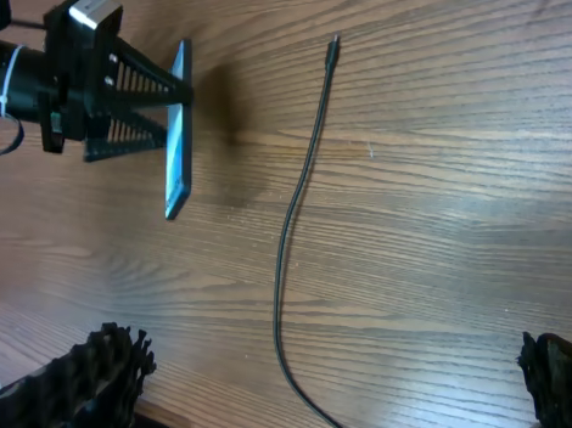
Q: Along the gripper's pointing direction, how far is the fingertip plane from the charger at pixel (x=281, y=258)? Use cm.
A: 27.3 centimeters
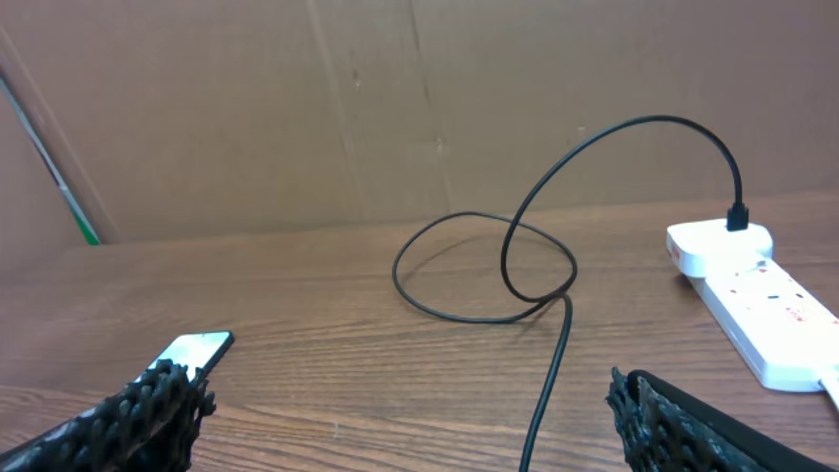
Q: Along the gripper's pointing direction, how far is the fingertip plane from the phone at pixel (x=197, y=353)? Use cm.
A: 27.8 centimeters
